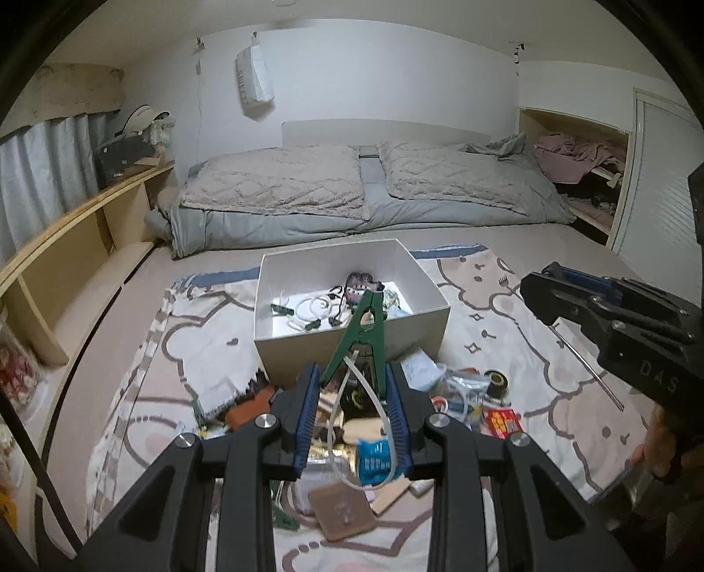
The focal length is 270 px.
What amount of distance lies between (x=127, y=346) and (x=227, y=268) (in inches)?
15.37

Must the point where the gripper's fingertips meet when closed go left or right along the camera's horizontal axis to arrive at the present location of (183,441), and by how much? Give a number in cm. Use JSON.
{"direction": "left", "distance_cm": 4.8}

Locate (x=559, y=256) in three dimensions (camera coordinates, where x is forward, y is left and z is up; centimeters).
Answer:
(80.5, -81.8, 17.3)

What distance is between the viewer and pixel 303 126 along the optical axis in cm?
107.1

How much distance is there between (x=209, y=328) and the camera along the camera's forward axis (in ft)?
1.76

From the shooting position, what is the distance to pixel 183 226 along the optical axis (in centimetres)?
77.0

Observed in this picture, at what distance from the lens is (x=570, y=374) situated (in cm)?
39.1

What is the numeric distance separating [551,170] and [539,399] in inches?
55.50

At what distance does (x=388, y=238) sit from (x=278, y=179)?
467mm

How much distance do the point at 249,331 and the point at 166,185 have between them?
3.669 ft

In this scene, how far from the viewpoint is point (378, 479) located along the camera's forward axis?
0.956ft

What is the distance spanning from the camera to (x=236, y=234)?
2.763 ft

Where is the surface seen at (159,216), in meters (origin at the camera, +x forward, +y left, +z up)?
(0.803, 0.721, 0.322)

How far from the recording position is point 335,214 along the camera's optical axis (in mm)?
925

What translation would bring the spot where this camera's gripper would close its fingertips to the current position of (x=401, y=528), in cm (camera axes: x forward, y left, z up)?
(10.6, -6.4, -24.0)

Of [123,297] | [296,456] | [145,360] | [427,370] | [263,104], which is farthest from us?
[263,104]

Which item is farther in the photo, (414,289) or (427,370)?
(414,289)

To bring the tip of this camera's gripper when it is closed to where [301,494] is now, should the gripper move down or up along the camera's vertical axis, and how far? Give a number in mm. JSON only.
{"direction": "down", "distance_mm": 200}

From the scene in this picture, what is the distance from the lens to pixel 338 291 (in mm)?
641

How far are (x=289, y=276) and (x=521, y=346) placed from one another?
53.4cm

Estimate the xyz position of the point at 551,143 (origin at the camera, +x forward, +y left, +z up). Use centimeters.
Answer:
(101.9, -116.4, 90.4)

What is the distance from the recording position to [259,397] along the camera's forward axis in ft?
1.23

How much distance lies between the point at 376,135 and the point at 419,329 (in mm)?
1130

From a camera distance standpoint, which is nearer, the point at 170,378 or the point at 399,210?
the point at 170,378

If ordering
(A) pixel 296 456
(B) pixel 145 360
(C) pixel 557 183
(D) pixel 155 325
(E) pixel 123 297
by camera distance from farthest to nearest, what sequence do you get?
(C) pixel 557 183, (E) pixel 123 297, (D) pixel 155 325, (B) pixel 145 360, (A) pixel 296 456

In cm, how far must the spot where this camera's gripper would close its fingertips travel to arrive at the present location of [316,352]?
27.5
